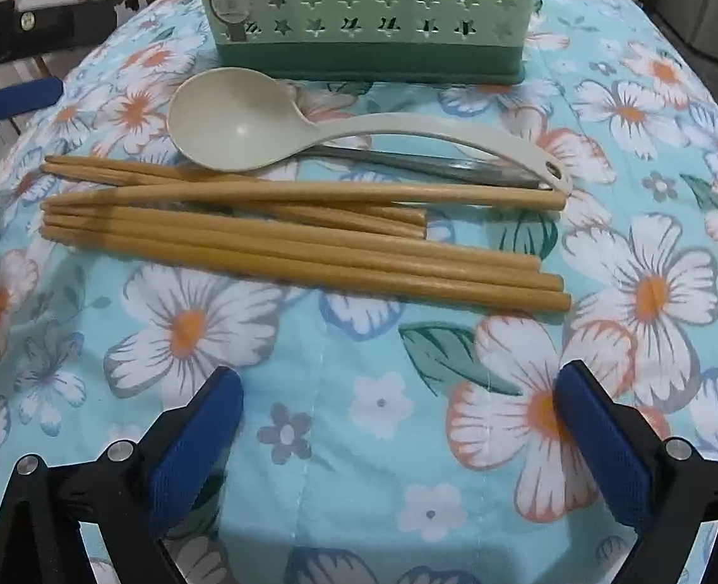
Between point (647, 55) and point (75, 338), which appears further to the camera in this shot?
point (647, 55)

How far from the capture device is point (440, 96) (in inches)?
6.41

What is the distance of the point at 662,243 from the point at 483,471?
10.7cm

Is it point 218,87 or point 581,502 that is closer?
point 581,502

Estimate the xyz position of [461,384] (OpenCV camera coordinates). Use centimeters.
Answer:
(2.8, 2.6, 10.5)

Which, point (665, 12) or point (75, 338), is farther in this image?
point (665, 12)

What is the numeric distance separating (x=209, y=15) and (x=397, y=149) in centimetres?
13.8

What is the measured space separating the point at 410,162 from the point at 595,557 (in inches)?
5.91

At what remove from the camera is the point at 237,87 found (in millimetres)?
155

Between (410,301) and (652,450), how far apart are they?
3.15 inches

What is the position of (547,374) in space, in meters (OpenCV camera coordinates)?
(0.054, 0.025, 0.102)

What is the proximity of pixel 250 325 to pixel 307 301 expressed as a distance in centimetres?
2.0

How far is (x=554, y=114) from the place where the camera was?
0.495 ft

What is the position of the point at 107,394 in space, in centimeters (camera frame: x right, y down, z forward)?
(-8.9, 3.7, 11.3)

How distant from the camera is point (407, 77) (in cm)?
17.1

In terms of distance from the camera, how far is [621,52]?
16.9cm

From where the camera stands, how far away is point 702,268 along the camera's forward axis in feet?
0.347

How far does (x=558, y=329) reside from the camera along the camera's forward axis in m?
0.108

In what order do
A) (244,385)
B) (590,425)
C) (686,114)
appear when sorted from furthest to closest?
(686,114), (244,385), (590,425)

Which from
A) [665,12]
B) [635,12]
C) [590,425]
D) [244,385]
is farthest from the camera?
[665,12]

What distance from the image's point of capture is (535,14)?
0.193 m

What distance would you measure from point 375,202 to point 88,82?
29.9 cm

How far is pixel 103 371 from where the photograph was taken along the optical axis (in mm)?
117
